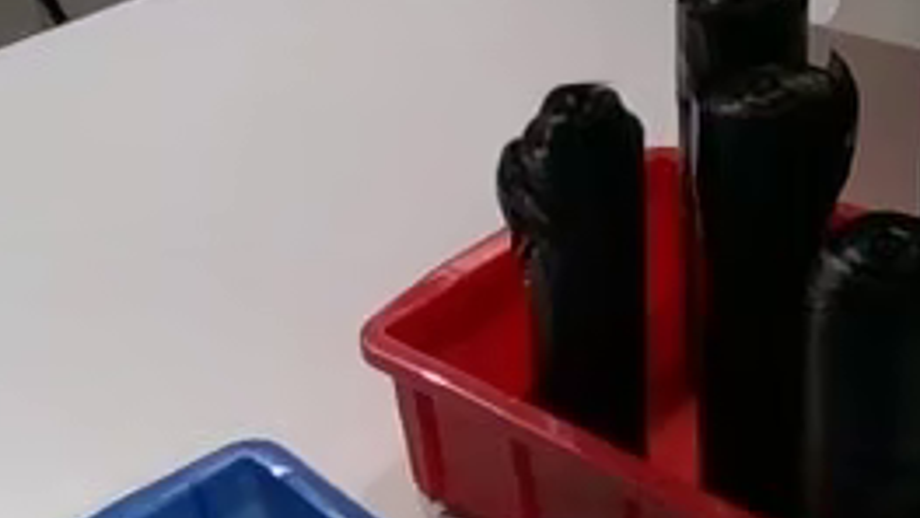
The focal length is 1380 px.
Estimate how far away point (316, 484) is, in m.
0.42
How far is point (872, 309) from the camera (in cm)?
32.7
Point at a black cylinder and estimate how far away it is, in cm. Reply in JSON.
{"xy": [568, 180], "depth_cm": 40.3}
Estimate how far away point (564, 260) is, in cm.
41.5
